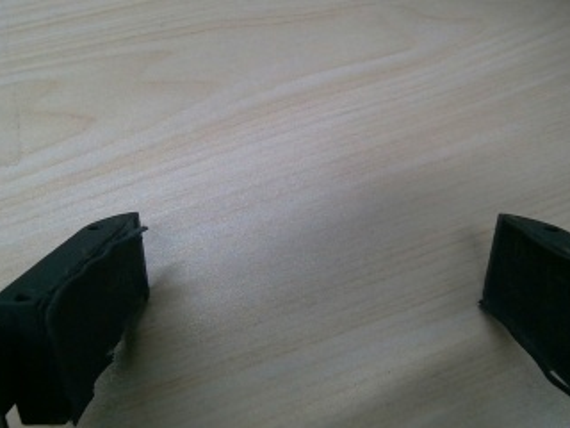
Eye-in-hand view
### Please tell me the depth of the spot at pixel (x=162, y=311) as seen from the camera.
Around 10.3 centimeters.

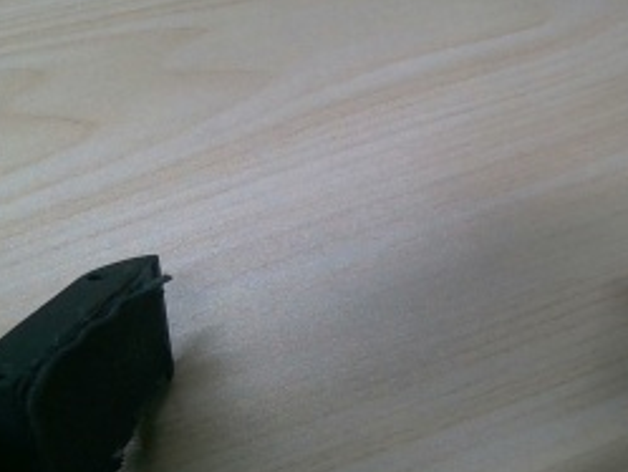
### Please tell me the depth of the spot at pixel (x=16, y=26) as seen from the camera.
Around 15.5 centimeters.

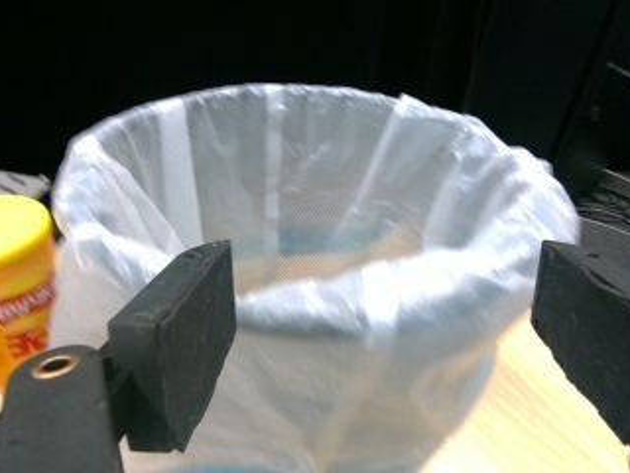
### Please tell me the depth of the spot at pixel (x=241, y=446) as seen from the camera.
Around 19.4 centimeters.

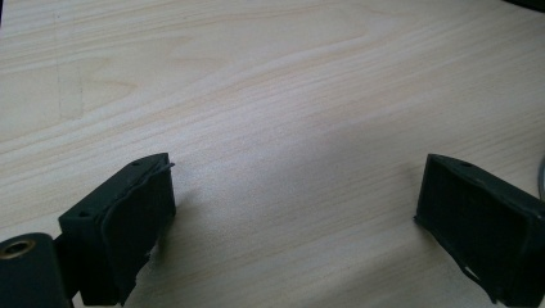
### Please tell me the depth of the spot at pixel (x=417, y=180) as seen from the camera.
Around 11.1 centimeters.

